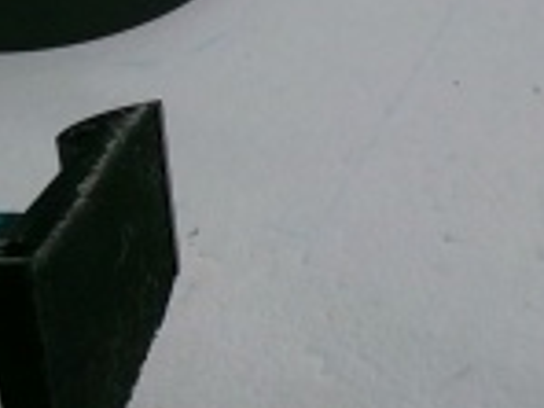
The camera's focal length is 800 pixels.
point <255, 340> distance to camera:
189 mm.
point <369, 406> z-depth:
172 mm.
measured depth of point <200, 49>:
282 mm.
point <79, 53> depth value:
289 mm.
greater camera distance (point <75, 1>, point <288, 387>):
Point <75, 1>.
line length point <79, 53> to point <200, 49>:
43 mm.
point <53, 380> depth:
78 mm.
